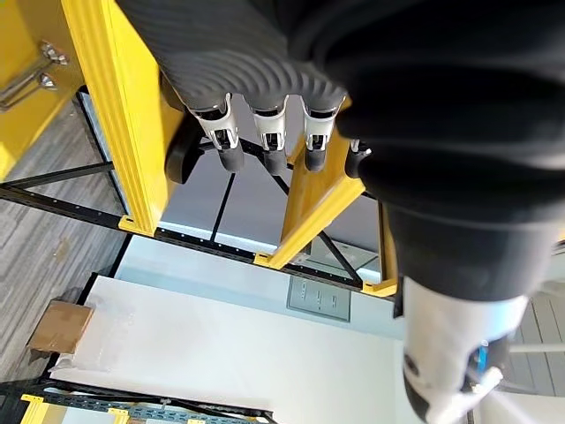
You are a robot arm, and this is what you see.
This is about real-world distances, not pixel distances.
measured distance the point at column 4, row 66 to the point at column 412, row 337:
94.8 centimetres
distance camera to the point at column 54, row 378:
155.9 centimetres
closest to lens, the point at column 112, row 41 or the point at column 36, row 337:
the point at column 112, row 41
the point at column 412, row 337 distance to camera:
7.5 centimetres
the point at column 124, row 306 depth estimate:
181.9 centimetres
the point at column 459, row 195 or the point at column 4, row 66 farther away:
the point at column 4, row 66
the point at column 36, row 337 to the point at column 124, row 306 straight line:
44.7 centimetres
